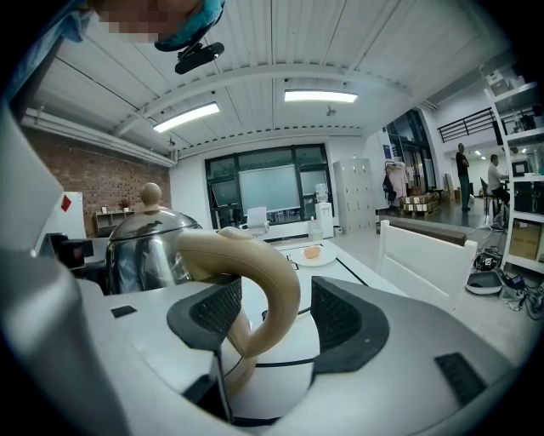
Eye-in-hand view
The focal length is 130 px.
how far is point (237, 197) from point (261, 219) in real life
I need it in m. 1.31 metres
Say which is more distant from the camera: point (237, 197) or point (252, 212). Point (237, 197)
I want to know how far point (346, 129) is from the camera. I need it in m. 3.04 metres
